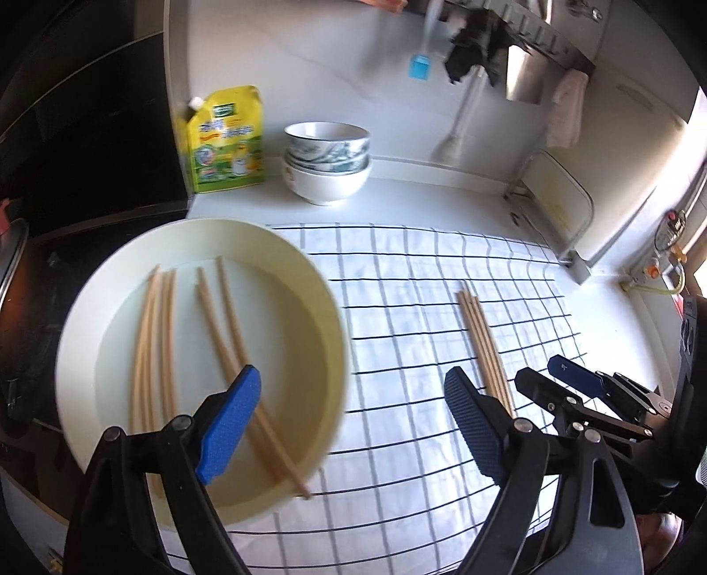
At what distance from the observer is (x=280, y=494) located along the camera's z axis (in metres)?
0.14

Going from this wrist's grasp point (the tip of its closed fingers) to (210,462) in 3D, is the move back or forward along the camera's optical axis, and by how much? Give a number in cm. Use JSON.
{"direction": "back", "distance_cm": 6.7}

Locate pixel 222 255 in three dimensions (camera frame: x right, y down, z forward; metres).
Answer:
(-0.149, -0.047, 0.282)

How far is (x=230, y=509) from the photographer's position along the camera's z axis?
5.82 inches

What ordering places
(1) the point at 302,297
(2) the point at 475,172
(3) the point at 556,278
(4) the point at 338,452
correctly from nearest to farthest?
(4) the point at 338,452 → (1) the point at 302,297 → (3) the point at 556,278 → (2) the point at 475,172

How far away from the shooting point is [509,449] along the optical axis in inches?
2.53

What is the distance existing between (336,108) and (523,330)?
1.477 ft

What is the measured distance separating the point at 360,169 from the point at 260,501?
395 millimetres

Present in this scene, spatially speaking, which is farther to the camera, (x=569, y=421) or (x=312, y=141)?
(x=312, y=141)

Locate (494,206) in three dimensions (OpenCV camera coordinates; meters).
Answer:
(0.311, -0.198, 0.516)

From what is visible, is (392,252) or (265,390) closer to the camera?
(265,390)

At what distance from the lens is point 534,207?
0.52m

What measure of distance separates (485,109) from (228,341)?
21.92 inches

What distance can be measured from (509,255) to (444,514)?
15.10 inches

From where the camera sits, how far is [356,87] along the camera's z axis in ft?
1.11

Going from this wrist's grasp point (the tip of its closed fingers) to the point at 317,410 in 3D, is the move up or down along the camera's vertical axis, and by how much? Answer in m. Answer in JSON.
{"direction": "down", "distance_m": 0.064}

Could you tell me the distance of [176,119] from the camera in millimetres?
261

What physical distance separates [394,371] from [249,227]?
0.689ft

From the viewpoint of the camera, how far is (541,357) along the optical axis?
0.31 metres

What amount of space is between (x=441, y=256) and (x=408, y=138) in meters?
0.24

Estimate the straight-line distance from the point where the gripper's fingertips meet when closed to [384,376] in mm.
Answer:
151

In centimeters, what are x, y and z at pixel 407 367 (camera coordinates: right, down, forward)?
(5.8, 7.5, 28.0)

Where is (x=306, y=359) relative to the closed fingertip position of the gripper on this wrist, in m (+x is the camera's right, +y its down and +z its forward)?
(-0.043, 0.023, 0.114)

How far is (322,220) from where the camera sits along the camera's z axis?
392 millimetres

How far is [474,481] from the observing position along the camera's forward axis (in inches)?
8.46

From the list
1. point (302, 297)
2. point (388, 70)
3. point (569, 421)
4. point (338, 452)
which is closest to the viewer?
point (569, 421)
